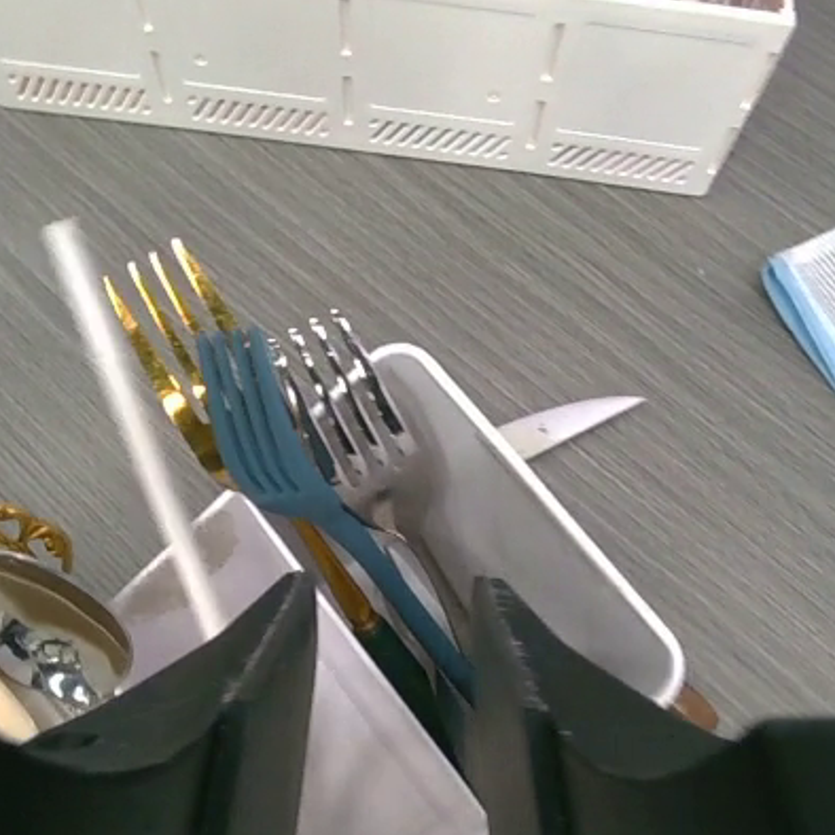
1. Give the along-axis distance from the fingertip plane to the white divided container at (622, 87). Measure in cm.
25.0 cm more.
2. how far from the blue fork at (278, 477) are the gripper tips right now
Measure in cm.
4.4 cm away.
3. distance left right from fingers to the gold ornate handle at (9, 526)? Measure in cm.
8.4 cm to the left or so.
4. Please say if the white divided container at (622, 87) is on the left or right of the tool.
From what I can see, right.
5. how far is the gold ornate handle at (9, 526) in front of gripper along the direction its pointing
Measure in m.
About 0.029 m.
